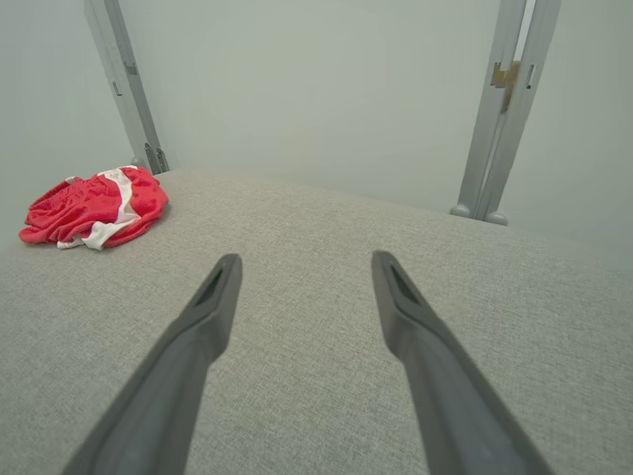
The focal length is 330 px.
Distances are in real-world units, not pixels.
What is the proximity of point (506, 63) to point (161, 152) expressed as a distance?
1.021m

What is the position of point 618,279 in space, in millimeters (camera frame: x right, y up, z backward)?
(272, -38, -302)

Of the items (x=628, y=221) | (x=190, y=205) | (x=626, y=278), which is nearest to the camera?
(x=626, y=278)

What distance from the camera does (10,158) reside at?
2.327ft

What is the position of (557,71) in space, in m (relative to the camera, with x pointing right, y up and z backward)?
(0.369, 0.254, -0.507)

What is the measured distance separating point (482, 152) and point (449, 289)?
17.02 inches

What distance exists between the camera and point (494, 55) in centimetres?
53.5

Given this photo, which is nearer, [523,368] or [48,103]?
[523,368]

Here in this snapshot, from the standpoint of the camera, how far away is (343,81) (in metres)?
0.673

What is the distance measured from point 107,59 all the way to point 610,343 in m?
1.138

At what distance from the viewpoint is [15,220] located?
747 mm

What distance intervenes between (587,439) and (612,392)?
0.042m

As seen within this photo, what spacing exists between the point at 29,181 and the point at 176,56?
19.79 inches

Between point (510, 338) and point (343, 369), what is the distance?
0.410 feet

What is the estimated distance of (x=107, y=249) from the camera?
360 millimetres

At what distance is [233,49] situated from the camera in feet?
2.506

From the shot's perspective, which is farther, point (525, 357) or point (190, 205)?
point (190, 205)

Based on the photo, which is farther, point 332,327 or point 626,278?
point 626,278

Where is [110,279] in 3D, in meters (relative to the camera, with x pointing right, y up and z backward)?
(-0.209, -0.043, -0.315)

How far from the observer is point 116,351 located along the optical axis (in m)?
0.246

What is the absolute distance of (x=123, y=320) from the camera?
27.1cm

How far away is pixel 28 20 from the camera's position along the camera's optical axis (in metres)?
0.669

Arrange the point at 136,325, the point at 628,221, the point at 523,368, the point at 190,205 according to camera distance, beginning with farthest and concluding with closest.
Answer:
the point at 628,221 > the point at 190,205 > the point at 136,325 > the point at 523,368
